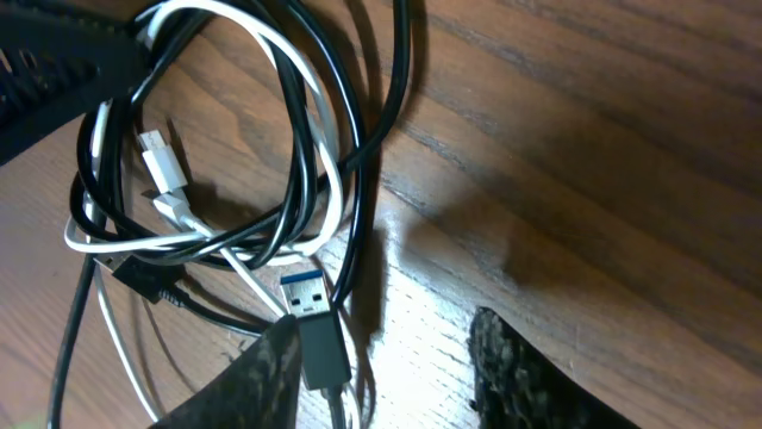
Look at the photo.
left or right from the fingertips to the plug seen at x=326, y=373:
left
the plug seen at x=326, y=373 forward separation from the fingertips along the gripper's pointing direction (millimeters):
11
